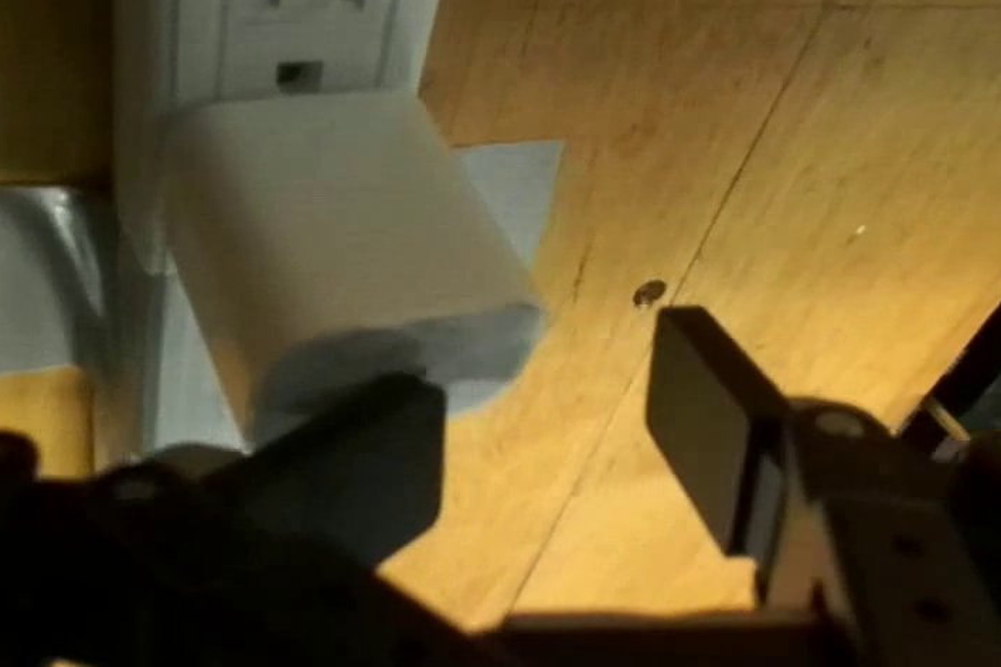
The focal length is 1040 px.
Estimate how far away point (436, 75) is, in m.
0.20
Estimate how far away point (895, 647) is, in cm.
8.2
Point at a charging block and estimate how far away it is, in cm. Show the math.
Position in the image: (337, 214)
Edges: (183, 286), (504, 229)
Size in the image = √((504 − 183)² + (286 − 229)²) = 326 px
Real size ≈ 4.5 cm
Depth = focal length × real size ÷ size in the image = 1040 × 4.5 ÷ 326 = 14.4 cm
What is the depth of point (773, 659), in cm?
9.0
